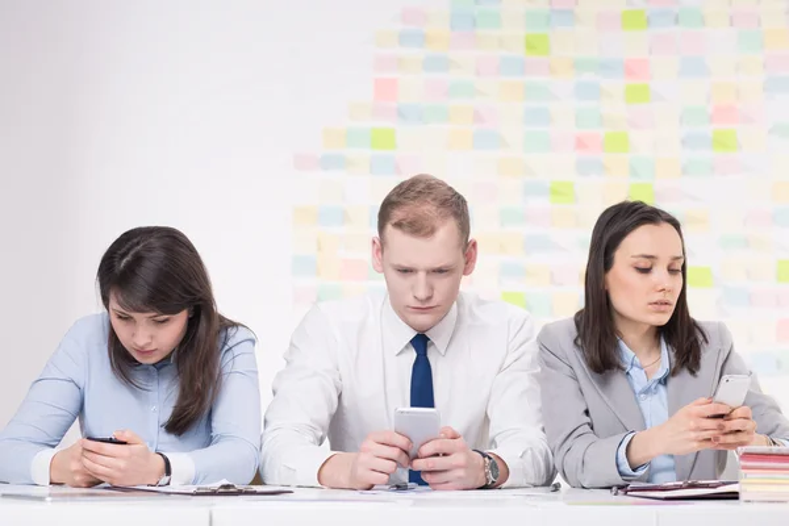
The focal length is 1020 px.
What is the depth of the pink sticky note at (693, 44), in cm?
410.5
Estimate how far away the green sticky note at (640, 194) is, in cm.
405.9
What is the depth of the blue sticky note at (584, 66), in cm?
411.7
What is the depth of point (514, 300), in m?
4.051
